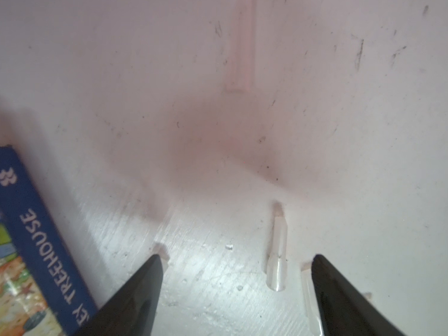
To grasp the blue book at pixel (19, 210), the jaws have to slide left.
